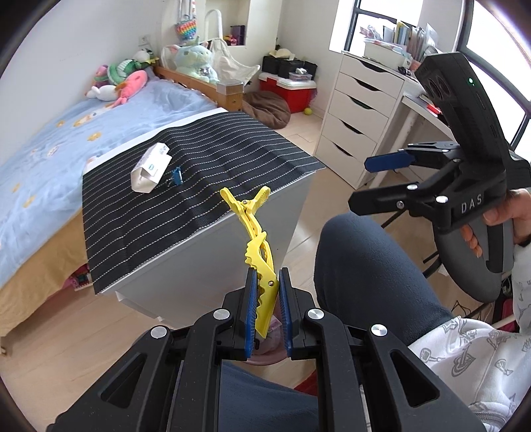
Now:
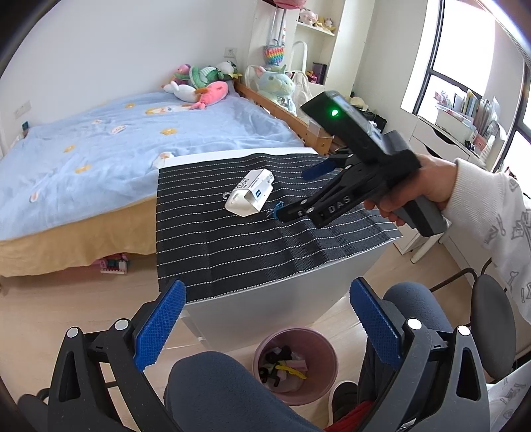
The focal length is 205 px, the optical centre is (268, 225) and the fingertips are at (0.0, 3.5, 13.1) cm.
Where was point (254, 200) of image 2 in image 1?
[149, 175]
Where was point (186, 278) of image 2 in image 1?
[108, 263]
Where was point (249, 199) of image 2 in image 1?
[145, 176]
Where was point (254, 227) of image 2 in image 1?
[158, 199]
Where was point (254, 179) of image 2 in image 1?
[147, 155]
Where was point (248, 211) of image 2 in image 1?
[150, 186]
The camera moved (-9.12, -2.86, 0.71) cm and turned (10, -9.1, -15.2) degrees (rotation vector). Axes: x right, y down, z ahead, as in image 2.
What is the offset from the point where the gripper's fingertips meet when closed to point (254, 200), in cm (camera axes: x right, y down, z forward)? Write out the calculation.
Match in image 1: (149, 175)
Lens distortion: too large to triangulate
Depth ≈ 28.3 cm
Right of the camera = (x − centre x) × depth ÷ focal length = (254 − 268) × 28.3 ÷ 205 = -1.9 cm
Down from the camera = (y − centre y) × depth ÷ focal length = (200 − 225) × 28.3 ÷ 205 = -3.5 cm
Offset = (right, down, depth) − fingertips = (-1.9, -3.5, 28.3) − (0.0, 3.5, 13.1) = (-1.9, -7.0, 15.2) cm
If I closed now, would that point be between the fingertips? no
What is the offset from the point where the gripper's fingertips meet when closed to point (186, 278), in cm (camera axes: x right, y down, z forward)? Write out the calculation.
Match in image 1: (108, 263)
Lens distortion: too large to triangulate
Depth ≈ 22.9 cm
Right of the camera ≈ -9.9 cm
Down from the camera ≈ 6.5 cm
Offset = (right, down, depth) − fingertips = (-9.9, 6.5, 22.9) − (0.0, 3.5, 13.1) = (-9.9, 3.0, 9.8) cm
If I closed now, would that point be between the fingertips? no
